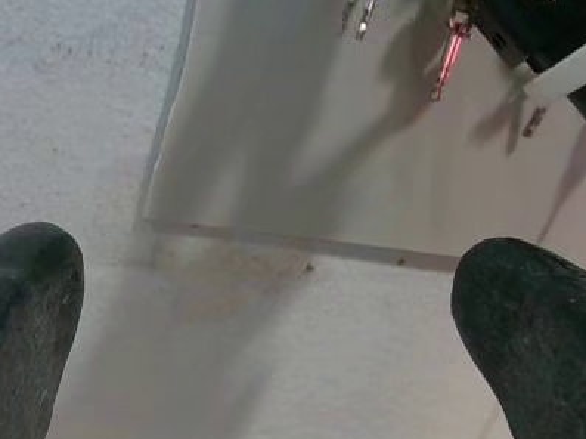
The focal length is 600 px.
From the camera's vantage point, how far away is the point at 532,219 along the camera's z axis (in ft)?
1.118

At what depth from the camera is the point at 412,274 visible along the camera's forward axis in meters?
0.330

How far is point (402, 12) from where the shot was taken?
25.4 centimetres

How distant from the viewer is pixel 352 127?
272 millimetres

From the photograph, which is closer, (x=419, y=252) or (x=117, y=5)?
(x=117, y=5)

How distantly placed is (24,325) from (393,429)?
35.3 cm

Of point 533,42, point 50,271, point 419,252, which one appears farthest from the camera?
point 419,252

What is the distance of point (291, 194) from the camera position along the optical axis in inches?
10.94

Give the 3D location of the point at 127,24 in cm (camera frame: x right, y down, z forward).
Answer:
(-6.2, -7.3, 21.8)

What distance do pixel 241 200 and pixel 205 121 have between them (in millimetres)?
41

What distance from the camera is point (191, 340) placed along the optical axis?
0.977ft

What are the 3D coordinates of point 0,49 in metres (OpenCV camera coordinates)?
(-0.105, -0.061, 0.205)

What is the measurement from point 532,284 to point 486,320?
0.044ft

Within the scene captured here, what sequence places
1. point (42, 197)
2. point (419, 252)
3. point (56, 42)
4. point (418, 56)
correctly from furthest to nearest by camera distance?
point (419, 252) > point (418, 56) > point (42, 197) > point (56, 42)

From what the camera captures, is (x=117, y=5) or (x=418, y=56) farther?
(x=418, y=56)

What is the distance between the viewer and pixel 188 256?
0.274 metres

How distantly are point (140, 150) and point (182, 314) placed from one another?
8.8cm

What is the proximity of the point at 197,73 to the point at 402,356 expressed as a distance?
8.31 inches

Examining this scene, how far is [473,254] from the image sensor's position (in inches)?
4.04

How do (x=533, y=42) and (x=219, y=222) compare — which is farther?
(x=219, y=222)

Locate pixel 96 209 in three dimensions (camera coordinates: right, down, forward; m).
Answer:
(-0.083, -0.004, 0.247)

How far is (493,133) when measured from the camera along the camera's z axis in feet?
0.991

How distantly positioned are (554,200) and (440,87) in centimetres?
10.8
